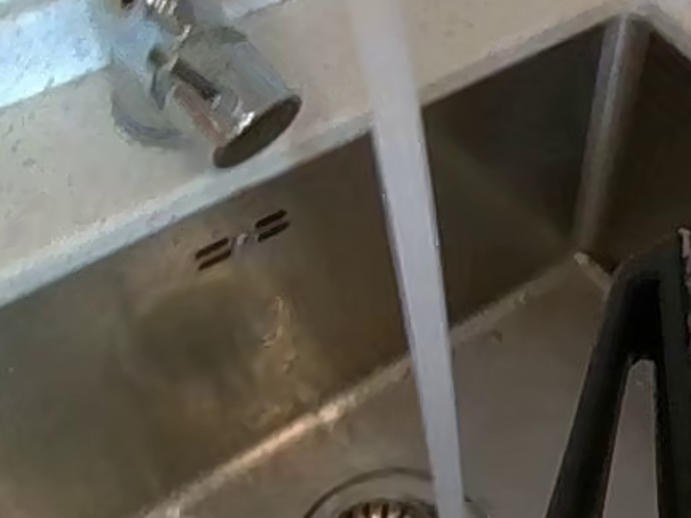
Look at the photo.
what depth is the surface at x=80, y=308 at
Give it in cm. Around 51.7 centimeters.
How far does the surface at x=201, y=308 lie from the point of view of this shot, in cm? Around 56.4 centimeters.
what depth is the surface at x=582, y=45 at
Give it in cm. 59.4 centimeters or so.
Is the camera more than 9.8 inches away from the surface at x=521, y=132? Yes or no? Yes
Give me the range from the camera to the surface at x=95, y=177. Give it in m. About 0.516 meters.
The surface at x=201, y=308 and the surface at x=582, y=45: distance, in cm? approx 25.4 centimeters
